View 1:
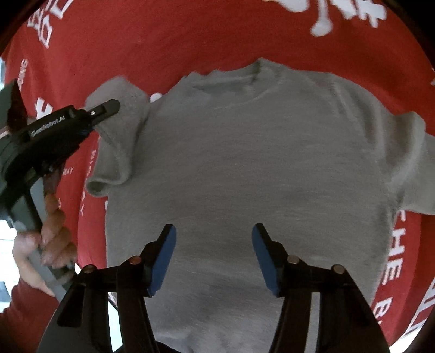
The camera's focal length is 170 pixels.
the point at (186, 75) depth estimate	25 cm.
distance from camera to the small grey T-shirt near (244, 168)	18 cm.
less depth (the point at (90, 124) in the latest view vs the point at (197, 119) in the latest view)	The point at (90, 124) in the latest view.
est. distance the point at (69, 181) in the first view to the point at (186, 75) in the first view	61 cm.
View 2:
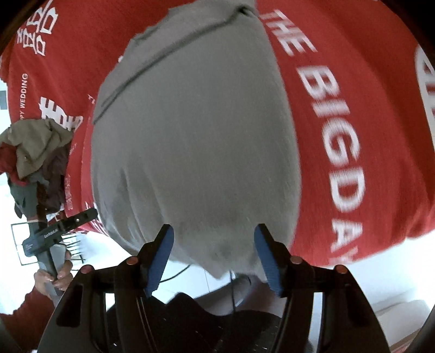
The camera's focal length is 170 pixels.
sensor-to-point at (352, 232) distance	10 cm.
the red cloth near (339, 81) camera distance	9 cm.
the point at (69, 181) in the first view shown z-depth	49 cm.
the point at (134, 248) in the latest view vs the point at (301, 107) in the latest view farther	The point at (134, 248) in the latest view.
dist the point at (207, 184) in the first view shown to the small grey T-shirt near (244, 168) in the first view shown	5 cm.
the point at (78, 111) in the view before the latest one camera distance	11 cm.
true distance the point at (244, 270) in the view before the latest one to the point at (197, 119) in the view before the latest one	20 cm.
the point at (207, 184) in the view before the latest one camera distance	19 cm.
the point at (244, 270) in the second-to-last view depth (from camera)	15 cm.
